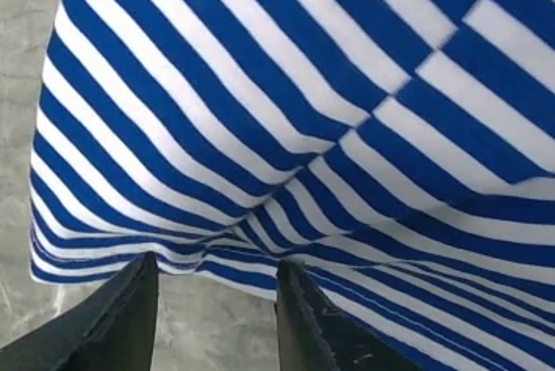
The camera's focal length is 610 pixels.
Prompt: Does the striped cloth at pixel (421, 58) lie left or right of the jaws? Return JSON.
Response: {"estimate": "right"}

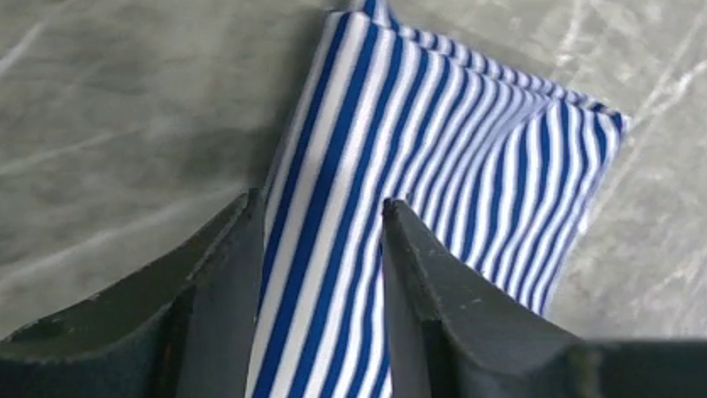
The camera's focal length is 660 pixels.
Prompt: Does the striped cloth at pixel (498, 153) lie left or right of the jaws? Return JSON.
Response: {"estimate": "right"}

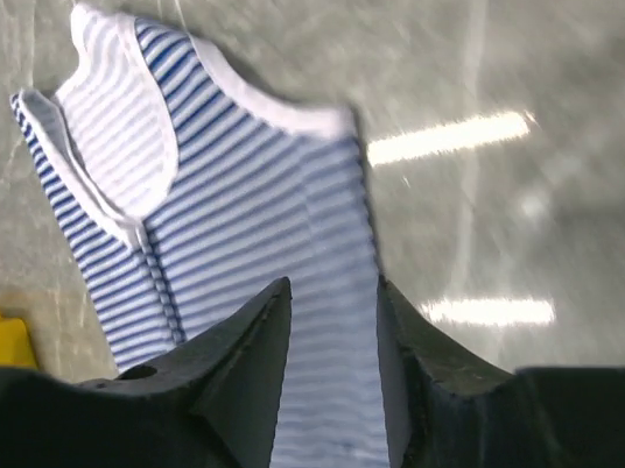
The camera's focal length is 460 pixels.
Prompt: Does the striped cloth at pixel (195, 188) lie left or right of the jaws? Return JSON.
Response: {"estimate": "left"}

